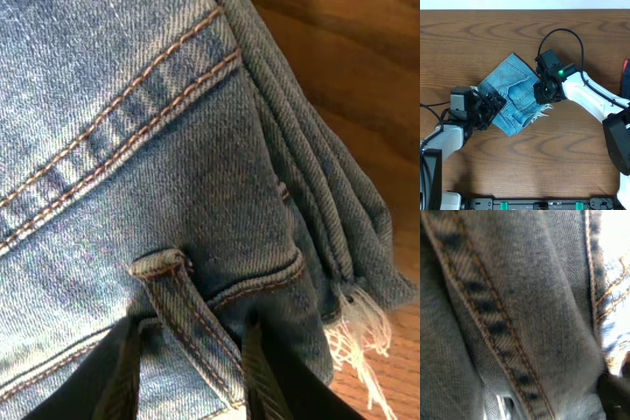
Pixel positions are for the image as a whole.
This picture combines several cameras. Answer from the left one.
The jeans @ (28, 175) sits 10.3 cm from the camera.
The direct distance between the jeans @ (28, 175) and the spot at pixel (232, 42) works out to 6.5 cm.
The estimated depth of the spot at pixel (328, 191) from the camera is 10.1 cm.
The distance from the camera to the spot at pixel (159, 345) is 10.1 cm.
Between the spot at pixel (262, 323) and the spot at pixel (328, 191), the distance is 3.9 cm.
